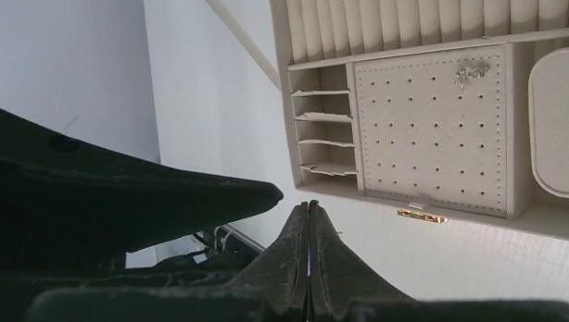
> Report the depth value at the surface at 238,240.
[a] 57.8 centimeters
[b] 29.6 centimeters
a
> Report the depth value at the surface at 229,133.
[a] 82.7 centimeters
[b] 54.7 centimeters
b
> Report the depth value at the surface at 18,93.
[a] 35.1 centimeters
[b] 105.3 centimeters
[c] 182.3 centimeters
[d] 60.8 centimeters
d
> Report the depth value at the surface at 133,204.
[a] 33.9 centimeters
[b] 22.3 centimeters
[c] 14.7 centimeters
c
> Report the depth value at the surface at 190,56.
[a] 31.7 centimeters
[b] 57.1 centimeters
b
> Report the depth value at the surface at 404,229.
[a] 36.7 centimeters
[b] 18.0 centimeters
a
